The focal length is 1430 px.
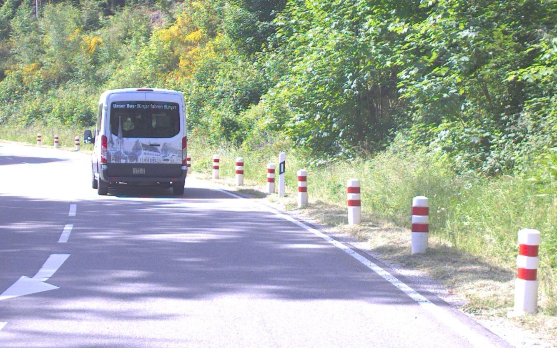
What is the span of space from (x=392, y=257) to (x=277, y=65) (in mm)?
45157

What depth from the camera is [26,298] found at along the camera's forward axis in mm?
13318

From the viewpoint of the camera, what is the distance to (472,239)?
66.8ft

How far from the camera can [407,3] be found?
3188 centimetres

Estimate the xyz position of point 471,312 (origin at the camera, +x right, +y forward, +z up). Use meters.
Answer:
(1.70, 12.63, -1.22)

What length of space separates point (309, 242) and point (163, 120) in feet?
40.5

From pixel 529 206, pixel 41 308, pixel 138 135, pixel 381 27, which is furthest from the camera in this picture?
pixel 381 27

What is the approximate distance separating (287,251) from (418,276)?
3400mm

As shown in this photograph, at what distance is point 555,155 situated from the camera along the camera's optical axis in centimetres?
2266

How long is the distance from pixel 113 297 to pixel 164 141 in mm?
18391

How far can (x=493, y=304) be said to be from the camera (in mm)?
13000

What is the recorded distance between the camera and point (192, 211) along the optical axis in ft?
87.3

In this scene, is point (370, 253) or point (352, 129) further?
point (352, 129)

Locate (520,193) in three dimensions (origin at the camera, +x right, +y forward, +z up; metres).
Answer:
(3.44, 20.43, -0.27)

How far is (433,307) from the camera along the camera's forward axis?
12918 mm

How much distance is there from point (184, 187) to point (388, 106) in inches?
226

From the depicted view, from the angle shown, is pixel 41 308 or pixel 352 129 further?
pixel 352 129

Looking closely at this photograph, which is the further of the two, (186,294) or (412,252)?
(412,252)

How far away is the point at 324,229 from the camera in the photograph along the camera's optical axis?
894 inches

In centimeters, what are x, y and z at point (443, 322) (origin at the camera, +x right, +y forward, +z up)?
(138, 1193, -123)

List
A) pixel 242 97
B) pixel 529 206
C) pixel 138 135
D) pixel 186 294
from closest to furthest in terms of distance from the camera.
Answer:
pixel 186 294 < pixel 529 206 < pixel 138 135 < pixel 242 97

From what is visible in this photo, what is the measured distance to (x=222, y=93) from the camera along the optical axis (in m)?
71.5

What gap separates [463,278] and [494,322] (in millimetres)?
3173
